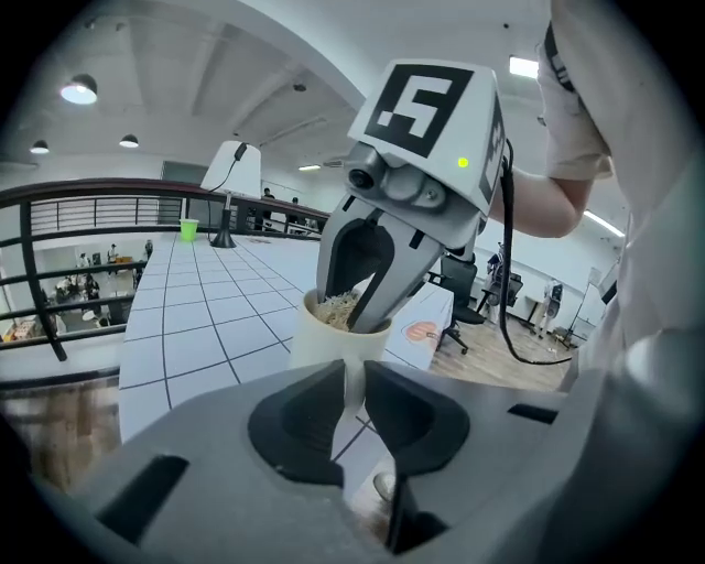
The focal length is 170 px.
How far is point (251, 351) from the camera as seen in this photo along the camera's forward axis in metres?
0.169

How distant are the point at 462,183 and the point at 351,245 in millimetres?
101

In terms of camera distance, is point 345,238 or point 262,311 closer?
point 345,238

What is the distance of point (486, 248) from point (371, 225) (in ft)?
15.972

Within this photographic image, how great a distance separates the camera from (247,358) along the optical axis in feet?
0.517

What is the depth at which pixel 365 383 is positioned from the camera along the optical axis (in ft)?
0.331

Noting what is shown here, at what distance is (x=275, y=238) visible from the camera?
3.064 feet

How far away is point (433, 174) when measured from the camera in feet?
0.227

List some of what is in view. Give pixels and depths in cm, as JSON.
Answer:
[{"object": "cup", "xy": [328, 344], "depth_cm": 11.9}]

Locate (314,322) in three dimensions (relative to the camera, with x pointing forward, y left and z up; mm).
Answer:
(122, 29, -32)

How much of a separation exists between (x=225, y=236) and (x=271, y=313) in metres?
0.461

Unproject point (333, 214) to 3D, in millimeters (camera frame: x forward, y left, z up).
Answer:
(145, 18, 60)

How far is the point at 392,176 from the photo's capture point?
0.093 metres

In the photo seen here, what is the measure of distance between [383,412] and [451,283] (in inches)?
84.31

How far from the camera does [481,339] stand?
2.083 metres

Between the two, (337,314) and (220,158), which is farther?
(220,158)

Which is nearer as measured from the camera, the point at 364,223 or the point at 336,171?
the point at 364,223

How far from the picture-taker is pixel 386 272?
0.114 metres
